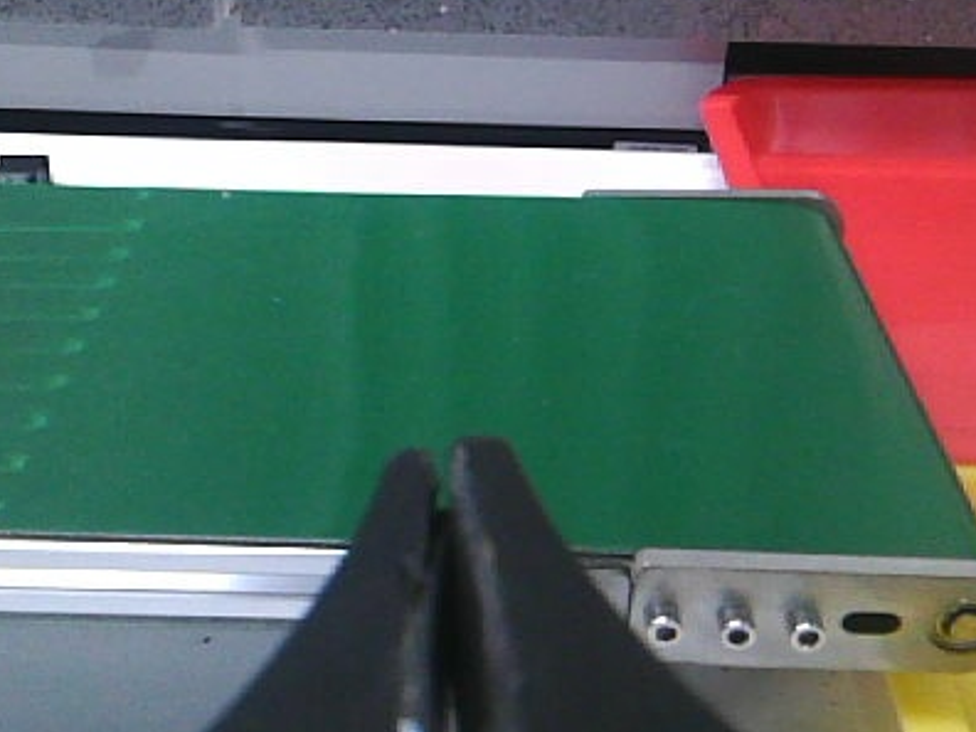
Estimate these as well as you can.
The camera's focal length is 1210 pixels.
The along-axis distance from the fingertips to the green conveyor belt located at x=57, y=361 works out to 0.174 meters.
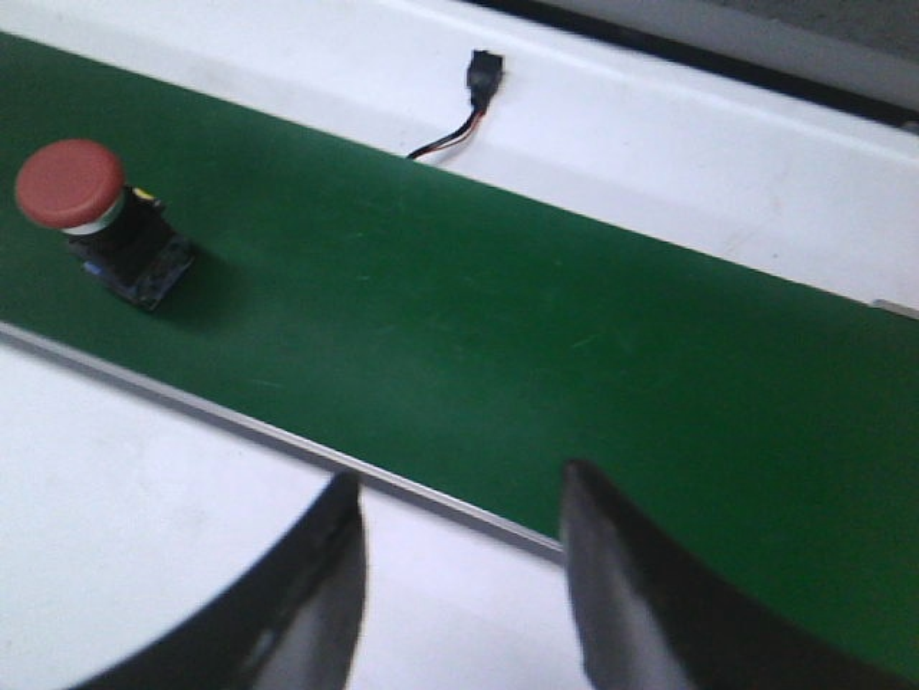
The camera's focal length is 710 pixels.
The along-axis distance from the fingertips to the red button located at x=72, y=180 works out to 0.148 meters.
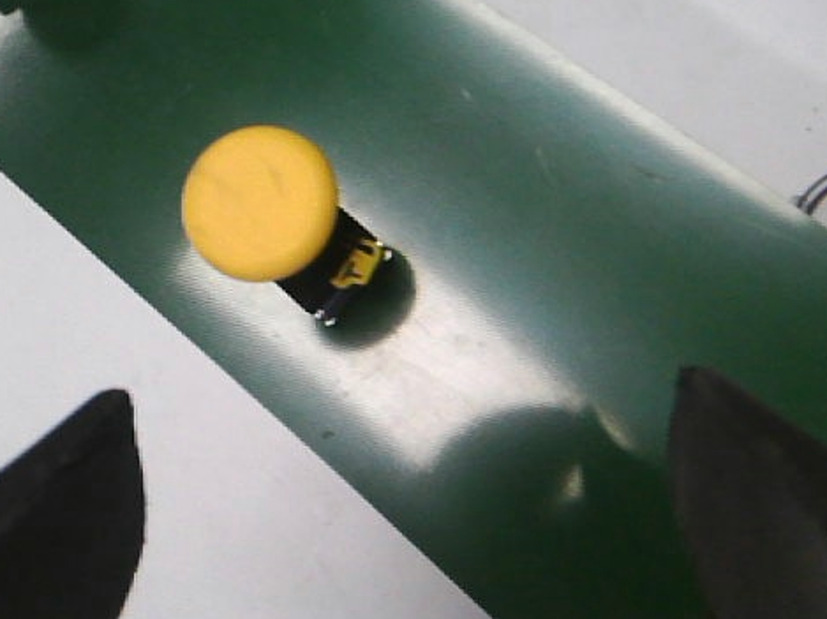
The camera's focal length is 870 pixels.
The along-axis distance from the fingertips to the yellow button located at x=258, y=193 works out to 0.056 meters.
